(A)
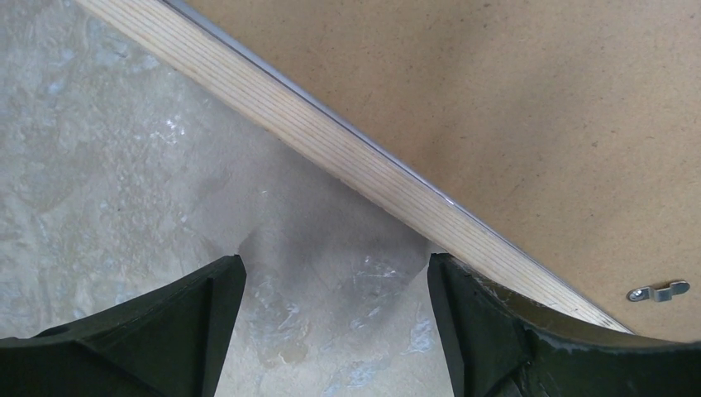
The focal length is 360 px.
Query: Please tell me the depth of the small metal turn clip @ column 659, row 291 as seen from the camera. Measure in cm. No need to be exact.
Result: 16 cm
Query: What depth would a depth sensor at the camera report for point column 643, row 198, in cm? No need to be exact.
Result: 15 cm
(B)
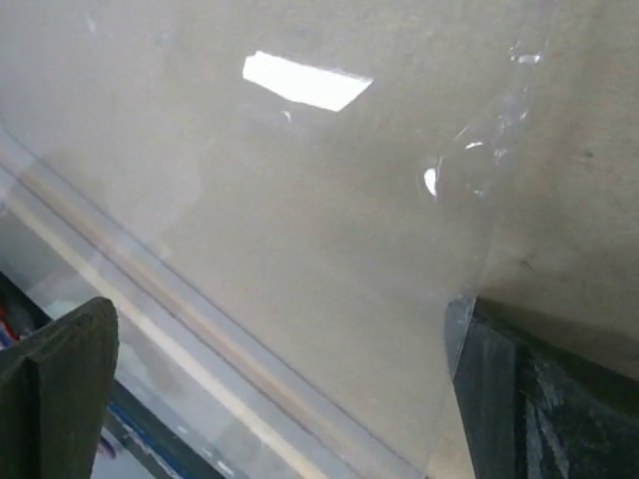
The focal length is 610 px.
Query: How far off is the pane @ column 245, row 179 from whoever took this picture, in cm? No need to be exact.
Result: 18 cm
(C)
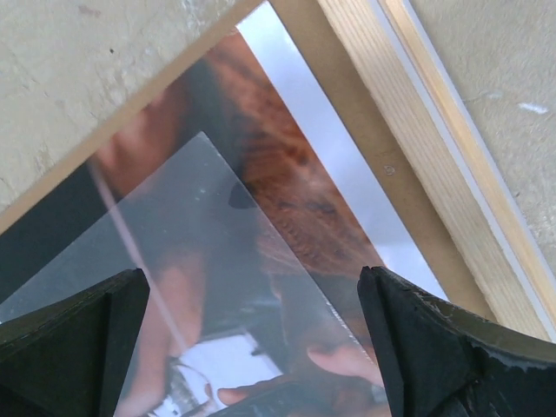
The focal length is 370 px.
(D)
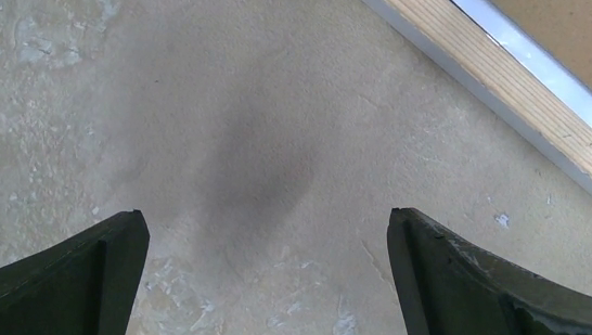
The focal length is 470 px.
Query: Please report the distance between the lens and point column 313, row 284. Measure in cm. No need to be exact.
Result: 21 cm
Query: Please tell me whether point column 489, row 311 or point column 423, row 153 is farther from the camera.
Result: point column 423, row 153
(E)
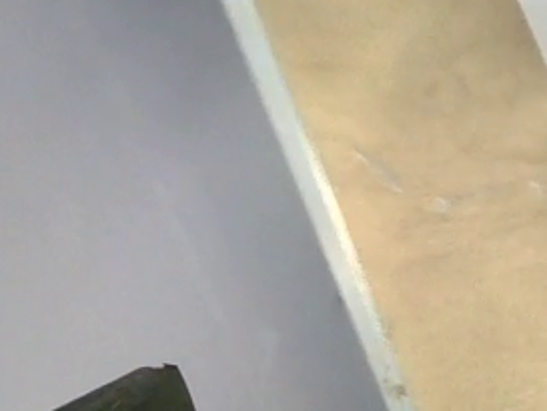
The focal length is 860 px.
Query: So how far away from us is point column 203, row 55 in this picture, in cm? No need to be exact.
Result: 24 cm
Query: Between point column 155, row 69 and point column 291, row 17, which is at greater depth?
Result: point column 155, row 69
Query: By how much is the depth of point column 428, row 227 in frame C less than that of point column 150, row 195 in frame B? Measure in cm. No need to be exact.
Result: 7 cm
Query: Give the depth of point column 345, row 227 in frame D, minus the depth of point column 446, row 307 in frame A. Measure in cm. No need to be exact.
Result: 7 cm
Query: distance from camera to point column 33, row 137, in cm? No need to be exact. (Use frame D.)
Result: 18 cm
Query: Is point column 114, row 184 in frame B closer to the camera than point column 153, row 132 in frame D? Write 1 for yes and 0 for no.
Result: 0
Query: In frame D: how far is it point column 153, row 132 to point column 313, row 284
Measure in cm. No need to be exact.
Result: 9 cm
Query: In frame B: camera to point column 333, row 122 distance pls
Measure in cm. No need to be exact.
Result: 15 cm
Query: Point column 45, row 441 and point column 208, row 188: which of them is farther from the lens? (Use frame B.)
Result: point column 208, row 188
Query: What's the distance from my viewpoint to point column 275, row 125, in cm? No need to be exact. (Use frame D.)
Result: 19 cm
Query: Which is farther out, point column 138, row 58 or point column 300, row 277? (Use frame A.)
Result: point column 300, row 277
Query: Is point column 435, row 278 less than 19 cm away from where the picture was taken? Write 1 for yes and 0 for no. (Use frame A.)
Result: 1
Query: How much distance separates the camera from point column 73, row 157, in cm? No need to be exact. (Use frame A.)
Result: 14 cm
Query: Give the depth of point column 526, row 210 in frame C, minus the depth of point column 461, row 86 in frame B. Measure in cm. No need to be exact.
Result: 3 cm
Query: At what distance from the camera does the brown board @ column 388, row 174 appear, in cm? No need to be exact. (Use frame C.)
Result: 16 cm
